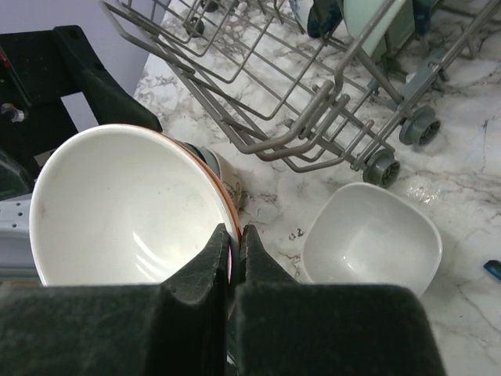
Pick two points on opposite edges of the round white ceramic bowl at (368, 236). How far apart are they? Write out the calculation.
Actual span ≈ 10.4 cm
Edge pixels: (310, 229), (442, 246)
Apparent span = √((442 − 310)² + (246 − 229)²) = 133 px
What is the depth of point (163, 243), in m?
0.178
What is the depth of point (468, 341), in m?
0.226
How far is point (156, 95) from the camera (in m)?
0.659
